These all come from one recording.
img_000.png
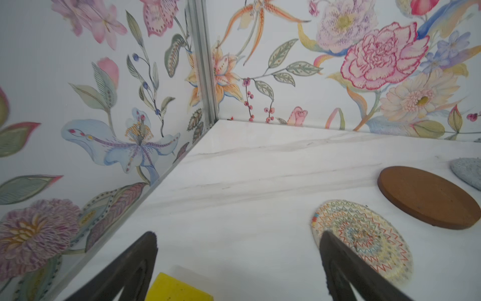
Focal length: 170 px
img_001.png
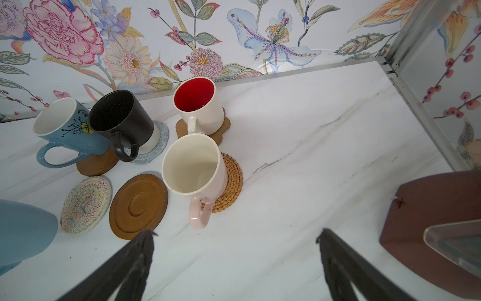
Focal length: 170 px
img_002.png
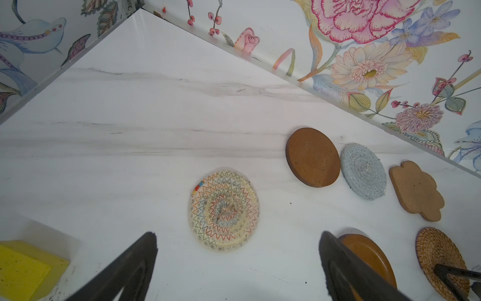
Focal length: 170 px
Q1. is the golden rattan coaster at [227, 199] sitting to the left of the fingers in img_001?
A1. Yep.

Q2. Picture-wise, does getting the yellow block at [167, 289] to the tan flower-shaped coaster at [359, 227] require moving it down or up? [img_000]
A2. Up.

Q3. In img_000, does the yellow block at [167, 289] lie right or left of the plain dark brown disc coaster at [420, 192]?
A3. Left.

